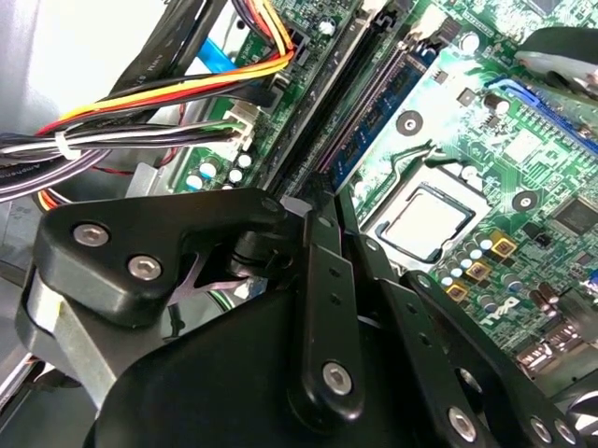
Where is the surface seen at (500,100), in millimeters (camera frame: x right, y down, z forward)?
(84, -50, 152)

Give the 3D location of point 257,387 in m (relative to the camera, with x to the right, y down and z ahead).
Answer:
(-0.007, 0.029, 0.064)

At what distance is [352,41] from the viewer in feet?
0.413

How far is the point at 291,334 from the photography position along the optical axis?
0.079 m

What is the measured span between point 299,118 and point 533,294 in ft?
0.572

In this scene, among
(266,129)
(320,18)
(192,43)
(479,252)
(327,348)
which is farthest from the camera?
(479,252)

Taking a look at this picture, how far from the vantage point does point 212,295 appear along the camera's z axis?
22.3 centimetres

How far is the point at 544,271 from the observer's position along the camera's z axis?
20.9 cm

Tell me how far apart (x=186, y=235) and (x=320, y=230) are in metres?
0.045

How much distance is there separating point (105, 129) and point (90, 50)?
84 millimetres

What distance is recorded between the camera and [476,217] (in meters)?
0.186

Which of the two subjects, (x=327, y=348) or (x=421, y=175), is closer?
(x=327, y=348)

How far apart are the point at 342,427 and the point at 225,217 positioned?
6.0 cm

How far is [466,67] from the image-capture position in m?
0.155

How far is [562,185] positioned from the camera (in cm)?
18.2

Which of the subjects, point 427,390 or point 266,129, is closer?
point 427,390

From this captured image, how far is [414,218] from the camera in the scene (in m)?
0.188

